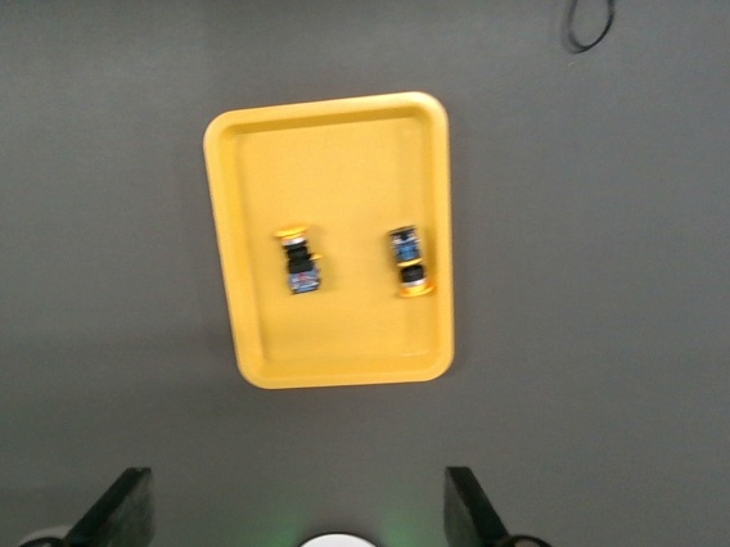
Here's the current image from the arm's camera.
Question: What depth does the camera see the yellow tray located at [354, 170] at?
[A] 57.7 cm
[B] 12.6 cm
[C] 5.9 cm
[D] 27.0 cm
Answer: [A]

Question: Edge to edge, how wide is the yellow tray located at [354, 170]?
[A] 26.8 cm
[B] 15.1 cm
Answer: [A]

